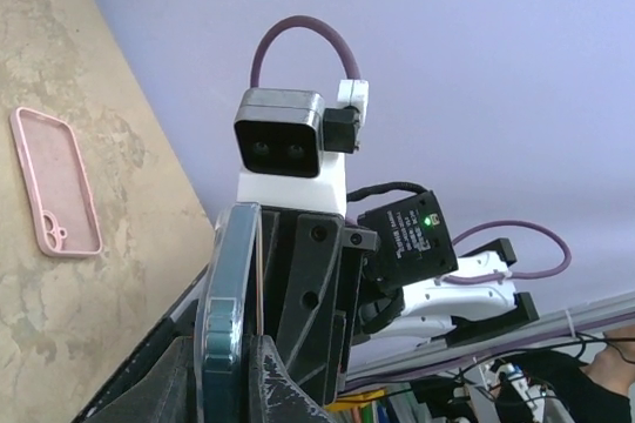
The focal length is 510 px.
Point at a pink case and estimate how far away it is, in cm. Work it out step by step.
Pixel: (66, 223)
Endpoints: (41, 113), (73, 257)
Apparent size = √((73 - 41)² + (257 - 113)²) = 148 px
Actual size ≈ 15.5 cm
Depth = focal length · actual size / apparent size = 510 · 15.5 / 148 = 53.4 cm
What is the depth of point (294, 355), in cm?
23.0
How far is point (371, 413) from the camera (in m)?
1.02
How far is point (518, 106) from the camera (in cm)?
63.4
